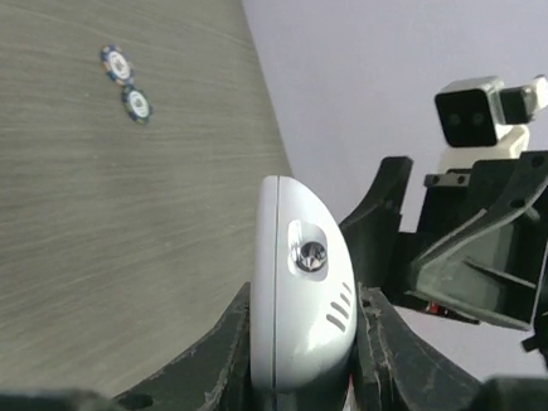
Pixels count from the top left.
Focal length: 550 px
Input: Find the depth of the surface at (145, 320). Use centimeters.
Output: approx. 47.7 centimeters
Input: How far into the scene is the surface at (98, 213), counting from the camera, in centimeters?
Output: approx. 46.6 centimeters
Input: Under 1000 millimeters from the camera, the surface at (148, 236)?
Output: yes
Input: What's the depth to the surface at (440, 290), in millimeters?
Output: approx. 247 millimeters
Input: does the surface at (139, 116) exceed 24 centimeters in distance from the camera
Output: yes
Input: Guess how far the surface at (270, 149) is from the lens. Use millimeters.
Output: approx. 827 millimeters
